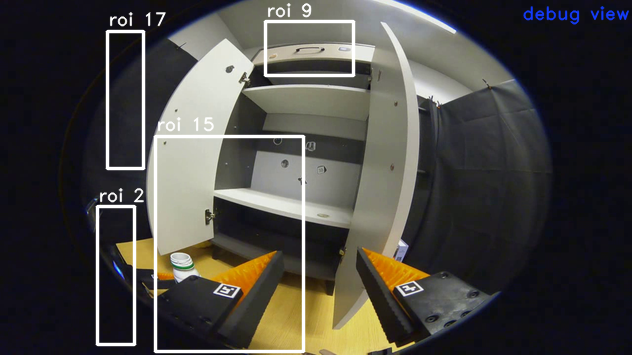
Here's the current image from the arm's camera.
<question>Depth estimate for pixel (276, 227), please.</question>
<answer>719 mm</answer>
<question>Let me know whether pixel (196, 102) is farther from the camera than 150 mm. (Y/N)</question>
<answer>Y</answer>
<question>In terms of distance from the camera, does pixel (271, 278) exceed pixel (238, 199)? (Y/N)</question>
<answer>N</answer>
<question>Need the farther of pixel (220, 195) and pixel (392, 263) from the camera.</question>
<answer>pixel (220, 195)</answer>
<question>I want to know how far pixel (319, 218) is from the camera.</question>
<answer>418 mm</answer>
